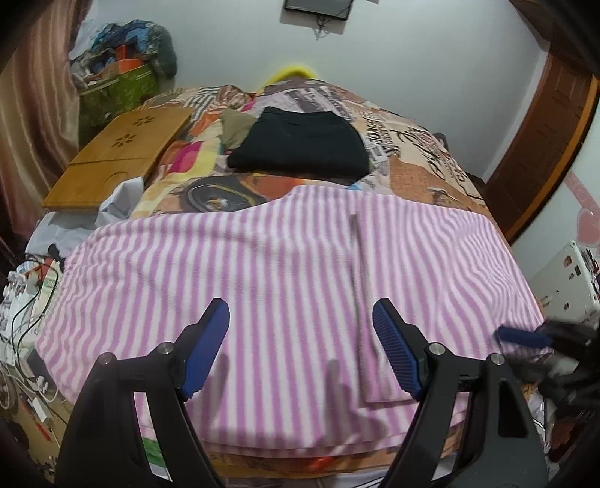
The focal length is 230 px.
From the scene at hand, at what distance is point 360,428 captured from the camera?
0.122 metres

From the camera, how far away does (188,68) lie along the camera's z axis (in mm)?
1113

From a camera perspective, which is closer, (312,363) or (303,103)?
(312,363)

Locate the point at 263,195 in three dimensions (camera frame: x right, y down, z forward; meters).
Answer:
(-0.052, -0.065, 0.312)

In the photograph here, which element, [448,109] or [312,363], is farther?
[448,109]

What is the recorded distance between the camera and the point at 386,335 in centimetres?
9.5

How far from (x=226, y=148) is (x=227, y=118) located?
0.328 feet

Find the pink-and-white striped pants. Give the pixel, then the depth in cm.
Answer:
[285,285], 20.6 cm

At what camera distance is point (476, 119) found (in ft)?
4.511

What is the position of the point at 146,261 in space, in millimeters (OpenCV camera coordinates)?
(-142, 18, 176)

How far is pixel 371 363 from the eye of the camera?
0.492 ft

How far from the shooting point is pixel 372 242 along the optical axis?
0.765 ft

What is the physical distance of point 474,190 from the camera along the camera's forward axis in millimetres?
539

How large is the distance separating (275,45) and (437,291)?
1.616 m

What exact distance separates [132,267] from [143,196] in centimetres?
14.1

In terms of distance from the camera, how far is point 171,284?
174 mm

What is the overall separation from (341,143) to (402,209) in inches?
8.60

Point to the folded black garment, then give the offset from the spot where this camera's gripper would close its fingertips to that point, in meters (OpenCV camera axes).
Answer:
[300, 145], offset (0.000, -0.211, 0.263)

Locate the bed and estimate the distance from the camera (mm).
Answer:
(424, 158), 488 mm

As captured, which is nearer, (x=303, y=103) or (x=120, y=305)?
(x=120, y=305)
